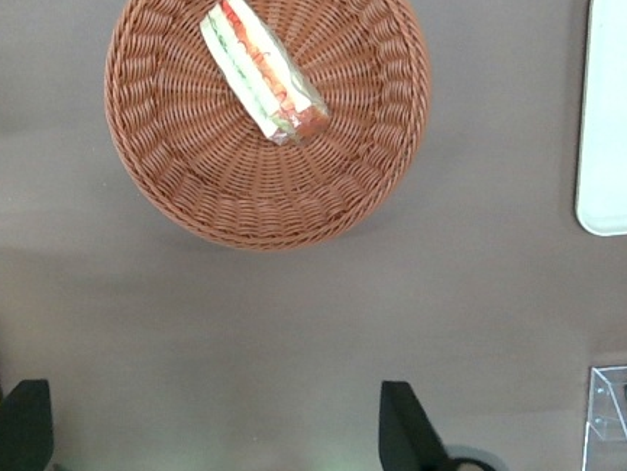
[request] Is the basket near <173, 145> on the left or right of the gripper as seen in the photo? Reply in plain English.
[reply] Horizontally, the basket near <173, 145> is offset from the gripper to the left.
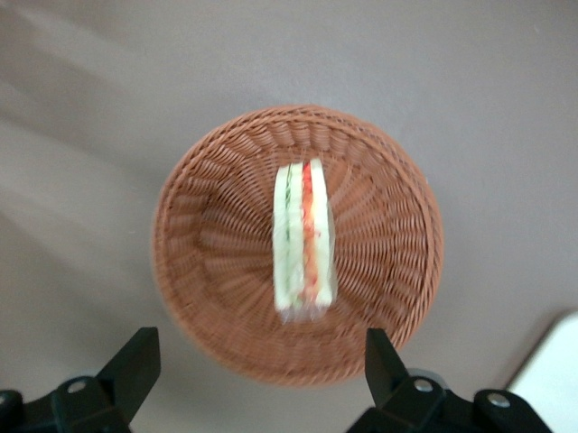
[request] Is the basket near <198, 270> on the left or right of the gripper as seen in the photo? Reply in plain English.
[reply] Horizontally, the basket near <198, 270> is offset from the gripper to the left.
